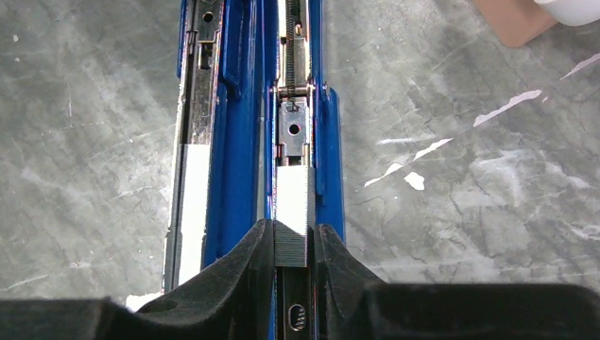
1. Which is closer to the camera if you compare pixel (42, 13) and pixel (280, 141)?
pixel (280, 141)
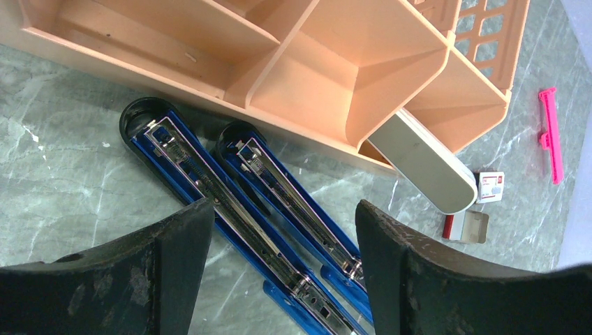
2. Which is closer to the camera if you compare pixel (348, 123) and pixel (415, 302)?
pixel (415, 302)
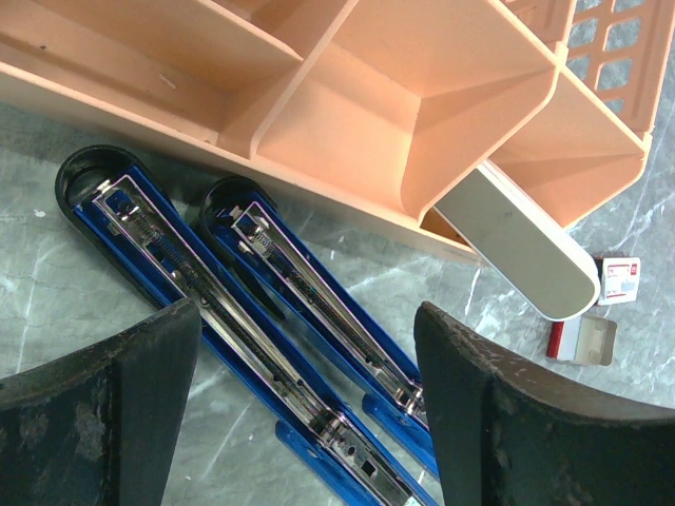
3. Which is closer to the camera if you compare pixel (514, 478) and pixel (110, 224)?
pixel (514, 478)
